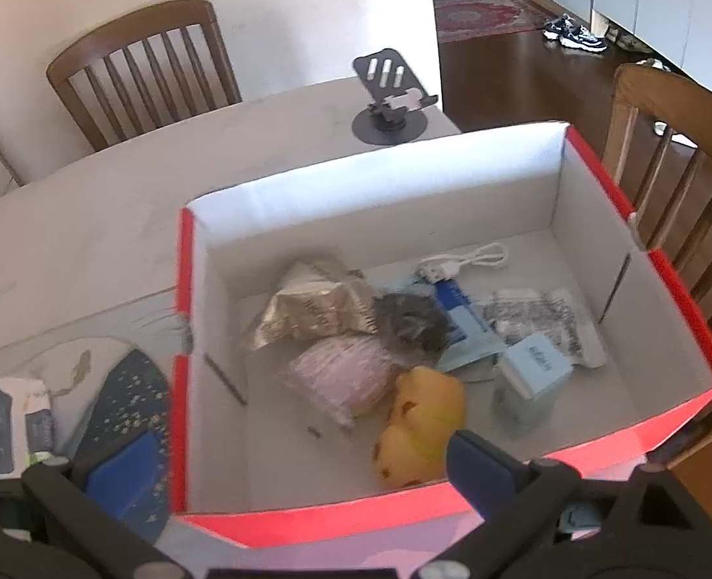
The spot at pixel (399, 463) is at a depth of twenty-four centimetres.
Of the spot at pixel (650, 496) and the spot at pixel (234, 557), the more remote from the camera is the spot at pixel (234, 557).
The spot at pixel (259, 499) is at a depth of twenty-seven centimetres.
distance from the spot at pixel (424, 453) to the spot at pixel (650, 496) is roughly eighteen centimetres
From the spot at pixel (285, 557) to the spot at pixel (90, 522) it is twenty-three centimetres.
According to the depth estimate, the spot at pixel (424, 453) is twenty-four centimetres from the camera.
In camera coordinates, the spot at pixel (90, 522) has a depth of six centimetres.
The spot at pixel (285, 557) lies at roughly twenty-five centimetres from the camera.
